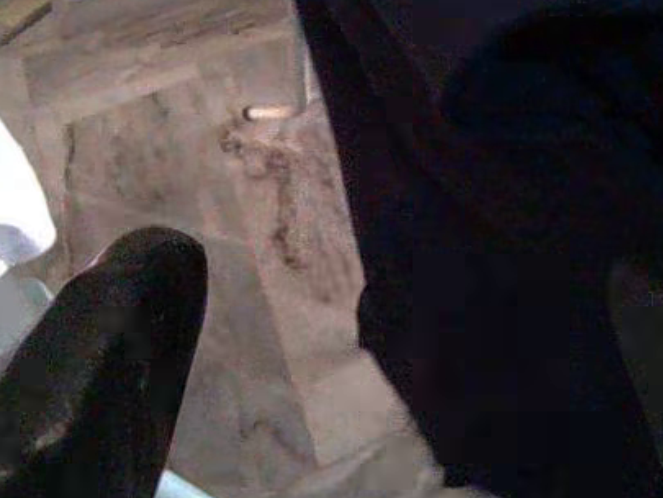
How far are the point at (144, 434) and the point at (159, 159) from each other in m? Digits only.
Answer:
1.193
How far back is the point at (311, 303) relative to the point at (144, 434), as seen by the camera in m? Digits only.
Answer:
0.904
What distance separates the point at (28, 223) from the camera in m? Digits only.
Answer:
0.364
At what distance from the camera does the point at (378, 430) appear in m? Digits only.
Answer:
0.851
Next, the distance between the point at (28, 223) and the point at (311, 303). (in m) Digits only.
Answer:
0.637
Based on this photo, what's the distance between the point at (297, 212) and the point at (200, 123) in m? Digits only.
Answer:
0.311
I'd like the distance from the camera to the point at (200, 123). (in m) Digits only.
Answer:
1.270
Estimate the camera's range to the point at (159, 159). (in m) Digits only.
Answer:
1.219
